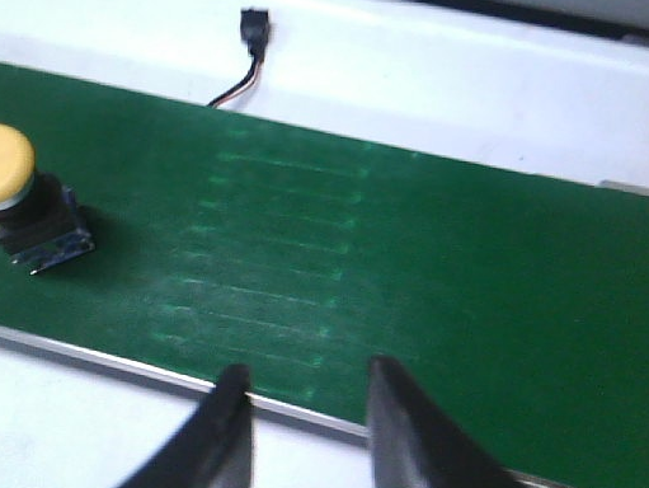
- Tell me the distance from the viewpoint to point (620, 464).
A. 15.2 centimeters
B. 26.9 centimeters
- B.
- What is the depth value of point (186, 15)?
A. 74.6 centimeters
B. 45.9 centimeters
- B.
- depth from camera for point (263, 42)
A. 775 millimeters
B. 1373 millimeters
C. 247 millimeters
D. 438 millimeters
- D.
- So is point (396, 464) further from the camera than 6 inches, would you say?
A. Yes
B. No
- B.
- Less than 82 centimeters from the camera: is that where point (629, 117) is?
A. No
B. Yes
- B.
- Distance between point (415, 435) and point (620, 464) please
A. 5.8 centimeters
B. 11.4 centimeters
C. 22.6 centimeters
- C.
